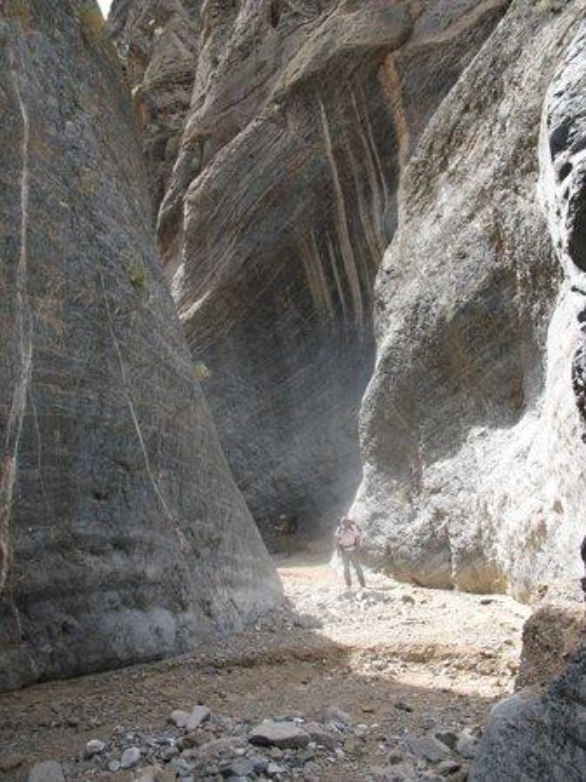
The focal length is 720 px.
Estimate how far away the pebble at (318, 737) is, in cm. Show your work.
Endpoints: (304, 725), (335, 747)
True span ≈ 23.9 cm
Span in the image = √((335 − 304)² + (747 − 725)²) = 38 px
Distance from the camera = focal length × true span / span in the image = 720 × 23.9 / 38 = 452.8 cm
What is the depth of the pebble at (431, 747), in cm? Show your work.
Endpoints: (410, 737), (442, 761)
True span ≈ 23.8 cm
Span in the image = √((442 − 410)² + (761 − 737)²) = 40 px
Distance from the camera = focal length × true span / span in the image = 720 × 23.8 / 40 = 428.4 cm
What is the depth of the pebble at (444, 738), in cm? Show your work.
Endpoints: (435, 732), (455, 746)
True span ≈ 15.2 cm
Span in the image = √((455 − 435)² + (746 − 732)²) = 24 px
Distance from the camera = focal length × true span / span in the image = 720 × 15.2 / 24 = 456.0 cm
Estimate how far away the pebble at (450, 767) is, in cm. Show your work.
Endpoints: (438, 767), (461, 767)
True span ≈ 12.4 cm
Span in the image = 461 − 438 = 23 px
Distance from the camera = focal length × true span / span in the image = 720 × 12.4 / 23 = 388.2 cm
